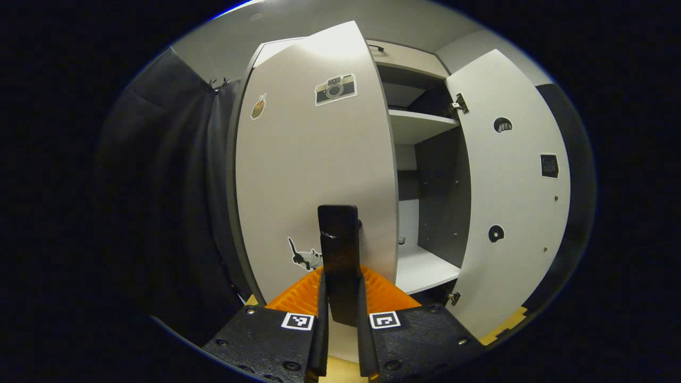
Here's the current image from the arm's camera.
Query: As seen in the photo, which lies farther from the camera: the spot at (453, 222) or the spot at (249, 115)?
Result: spot at (453, 222)
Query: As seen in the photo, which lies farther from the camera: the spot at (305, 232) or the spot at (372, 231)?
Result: spot at (305, 232)
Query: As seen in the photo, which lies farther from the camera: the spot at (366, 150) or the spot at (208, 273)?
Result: spot at (208, 273)
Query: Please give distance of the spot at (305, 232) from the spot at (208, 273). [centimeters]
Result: 75.9
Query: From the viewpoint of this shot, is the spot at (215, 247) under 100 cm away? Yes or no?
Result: yes
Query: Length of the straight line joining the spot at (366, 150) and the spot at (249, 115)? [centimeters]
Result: 21.2
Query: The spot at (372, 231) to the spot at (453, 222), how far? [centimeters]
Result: 39.6
